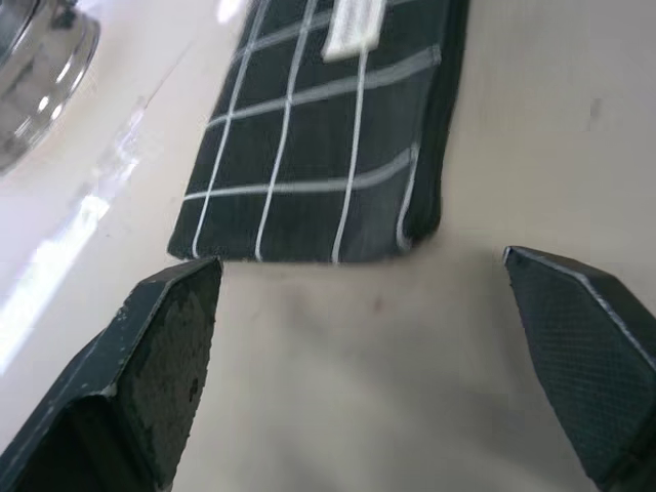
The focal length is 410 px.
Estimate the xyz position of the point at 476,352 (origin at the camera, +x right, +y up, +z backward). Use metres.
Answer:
(0.037, -0.026, -0.100)

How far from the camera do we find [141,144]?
244 mm

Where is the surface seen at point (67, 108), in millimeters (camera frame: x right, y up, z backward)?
(-235, 126, -360)

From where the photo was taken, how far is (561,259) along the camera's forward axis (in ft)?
0.27

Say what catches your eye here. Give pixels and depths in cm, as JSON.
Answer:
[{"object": "grid pouch", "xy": [328, 145], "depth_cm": 14.2}]

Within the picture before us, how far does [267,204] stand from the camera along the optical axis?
5.95 inches

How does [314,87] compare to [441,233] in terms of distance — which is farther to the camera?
[314,87]

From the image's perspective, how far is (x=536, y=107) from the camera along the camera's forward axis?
0.375 ft

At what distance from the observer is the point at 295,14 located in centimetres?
18.2

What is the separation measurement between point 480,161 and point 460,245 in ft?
0.09

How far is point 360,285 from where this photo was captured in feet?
0.41

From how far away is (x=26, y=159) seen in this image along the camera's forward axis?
1.193 ft

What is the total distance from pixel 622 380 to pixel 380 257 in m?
0.07

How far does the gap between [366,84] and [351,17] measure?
37mm

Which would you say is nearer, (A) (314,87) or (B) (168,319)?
(B) (168,319)

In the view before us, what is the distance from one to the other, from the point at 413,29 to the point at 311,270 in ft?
0.29

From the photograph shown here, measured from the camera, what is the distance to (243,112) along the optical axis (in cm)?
17.9

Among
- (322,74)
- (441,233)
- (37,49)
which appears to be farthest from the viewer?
(37,49)
